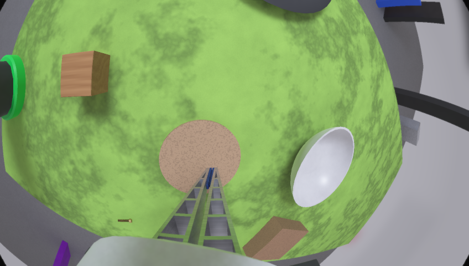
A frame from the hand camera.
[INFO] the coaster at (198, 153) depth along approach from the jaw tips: 20 millimeters
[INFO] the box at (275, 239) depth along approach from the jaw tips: 45 millimeters
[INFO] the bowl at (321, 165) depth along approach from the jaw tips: 84 millimeters
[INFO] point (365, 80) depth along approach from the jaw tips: 97 millimeters
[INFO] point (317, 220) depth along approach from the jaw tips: 136 millimeters
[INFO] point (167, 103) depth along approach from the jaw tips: 7 millimeters
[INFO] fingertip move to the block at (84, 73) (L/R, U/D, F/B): Left 104 millimeters, up 100 millimeters and back 55 millimeters
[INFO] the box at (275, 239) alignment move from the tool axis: Right 99 millimeters and down 166 millimeters
